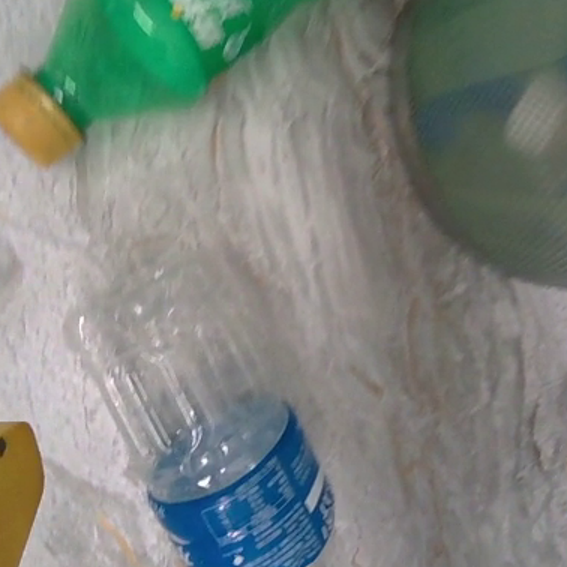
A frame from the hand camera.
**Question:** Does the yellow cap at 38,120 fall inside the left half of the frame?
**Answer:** yes

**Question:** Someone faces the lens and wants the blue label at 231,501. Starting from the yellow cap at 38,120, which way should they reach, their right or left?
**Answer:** left

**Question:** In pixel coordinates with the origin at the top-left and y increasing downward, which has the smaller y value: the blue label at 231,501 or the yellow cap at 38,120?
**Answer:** the yellow cap

